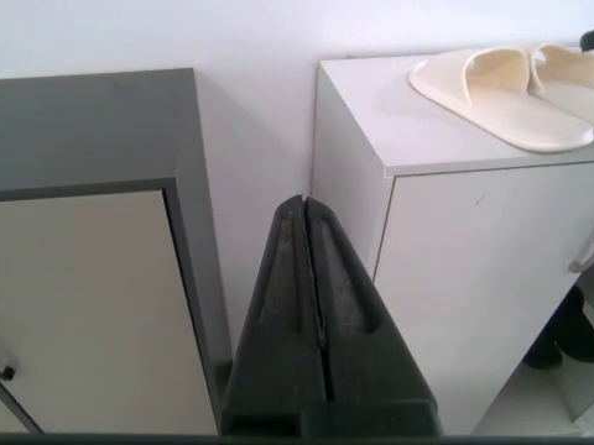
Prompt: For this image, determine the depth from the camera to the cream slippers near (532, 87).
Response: Around 19.9 in.

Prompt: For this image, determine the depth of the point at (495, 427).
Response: Around 32.1 in.

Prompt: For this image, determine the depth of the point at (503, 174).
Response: Around 15.8 in.

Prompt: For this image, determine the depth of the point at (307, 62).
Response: Around 22.9 in.

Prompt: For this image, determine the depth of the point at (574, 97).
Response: Around 19.2 in.

